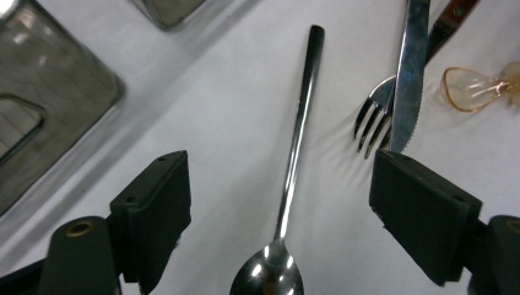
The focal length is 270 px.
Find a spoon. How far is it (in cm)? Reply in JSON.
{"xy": [267, 275], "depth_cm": 11.3}
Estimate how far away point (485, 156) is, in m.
0.15
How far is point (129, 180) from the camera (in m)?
0.15
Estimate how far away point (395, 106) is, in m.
0.15
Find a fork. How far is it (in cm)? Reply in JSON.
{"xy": [451, 15], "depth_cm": 16.1}
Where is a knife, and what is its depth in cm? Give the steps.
Pixel: (413, 46)
Edges: (396, 74), (422, 77)
Size in the image = sqrt((422 - 396)^2 + (77 - 74)^2) = 26 px
Actual size: about 1.5 cm
Distance from the camera = focal length * actual size / size in the image = 270 * 1.5 / 26 = 15.6 cm
